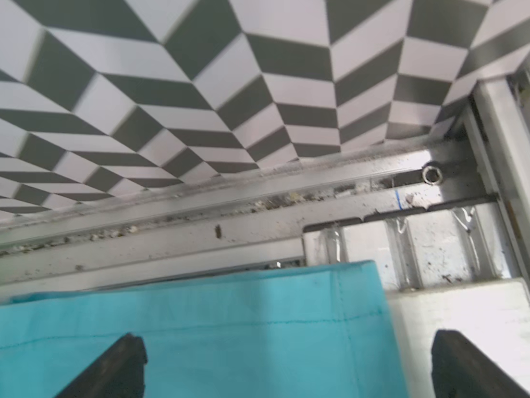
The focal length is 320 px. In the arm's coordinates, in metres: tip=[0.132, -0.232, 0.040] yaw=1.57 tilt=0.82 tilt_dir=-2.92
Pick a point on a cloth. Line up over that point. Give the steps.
Cloth: at (280, 324)
Where the gripper would land: (292, 327)
Offset right in the image: about -0.005 m
Offset up in the image: about 0.001 m
Image right, in the arm's axes = (cos(yaw), sin(yaw)) = (cos(1.57), sin(1.57)) = (0.001, 1.000)
Image up, in the arm's axes = (-sin(yaw), cos(yaw)) = (-1.000, 0.001)
Move = offset right * image right + offset up * image up = -0.005 * (0.001, 1.000) + 0.001 * (-1.000, 0.001) = (-0.001, -0.005) m
Goal = tip + move = (0.132, -0.232) + (-0.001, -0.005) = (0.131, -0.237) m
Distance to move = sqrt((-0.001)^2 + (-0.005)^2) = 0.005 m
Lined up before moving (within 0.02 m)? 0.005 < 0.02, so yes
